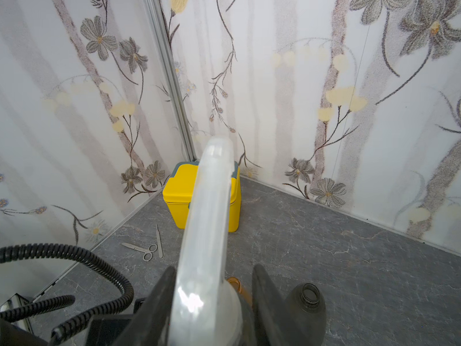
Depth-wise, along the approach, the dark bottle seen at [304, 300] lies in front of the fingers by 13.3 centimeters.
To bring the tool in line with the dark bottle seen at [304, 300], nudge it right.
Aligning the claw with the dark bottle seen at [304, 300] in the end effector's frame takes 15.0 centimeters right and 23.5 centimeters down.
